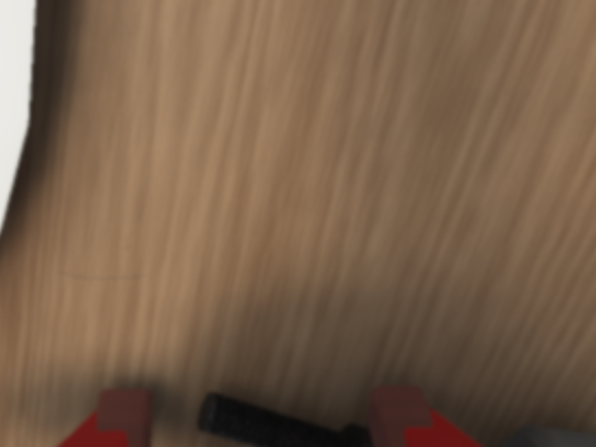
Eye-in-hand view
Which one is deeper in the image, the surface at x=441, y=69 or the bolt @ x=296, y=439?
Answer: the bolt @ x=296, y=439
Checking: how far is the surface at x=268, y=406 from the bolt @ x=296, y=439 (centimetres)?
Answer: 1.0 centimetres
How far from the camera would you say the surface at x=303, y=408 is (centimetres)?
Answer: 15.3 centimetres
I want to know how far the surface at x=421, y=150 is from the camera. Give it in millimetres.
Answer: 127 millimetres
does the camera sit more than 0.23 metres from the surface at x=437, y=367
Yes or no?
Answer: no
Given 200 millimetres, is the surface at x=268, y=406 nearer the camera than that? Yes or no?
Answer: yes
